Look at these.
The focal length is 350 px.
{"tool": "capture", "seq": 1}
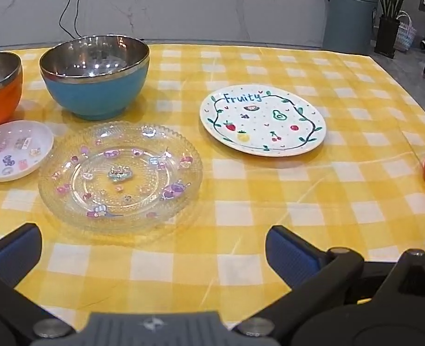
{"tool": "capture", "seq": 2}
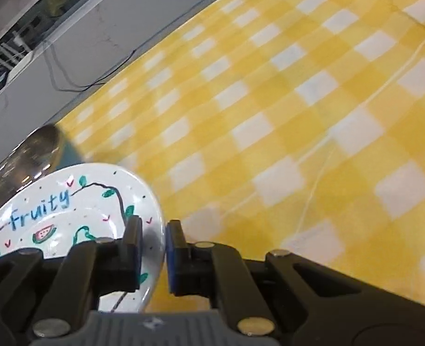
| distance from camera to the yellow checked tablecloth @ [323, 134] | 9.0 inches |
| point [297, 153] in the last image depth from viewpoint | 9.1 inches |
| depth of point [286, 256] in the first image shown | 4.7 inches |
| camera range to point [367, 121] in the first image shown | 16.1 inches |
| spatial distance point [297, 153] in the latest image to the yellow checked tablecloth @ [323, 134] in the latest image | 0.9 inches |
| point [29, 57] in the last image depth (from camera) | 57.5 inches |
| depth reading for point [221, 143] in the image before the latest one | 13.8 inches |
